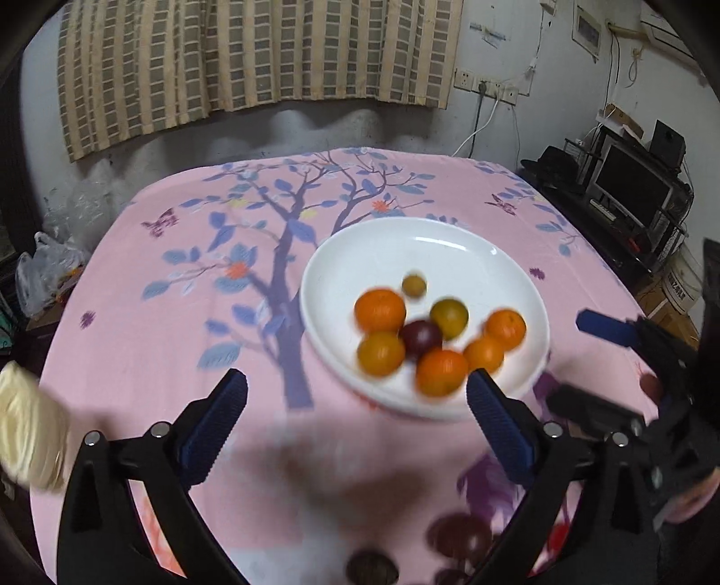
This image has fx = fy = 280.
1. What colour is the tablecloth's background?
Light pink
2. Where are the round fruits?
The round fruits are on the white plate.
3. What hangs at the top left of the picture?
Curtain
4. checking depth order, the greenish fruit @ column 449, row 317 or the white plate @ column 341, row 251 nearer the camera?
The greenish fruit
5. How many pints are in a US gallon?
There are 8 pints in a US gallon.
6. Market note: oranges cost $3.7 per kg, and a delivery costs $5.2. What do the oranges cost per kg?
$3.7 per kg
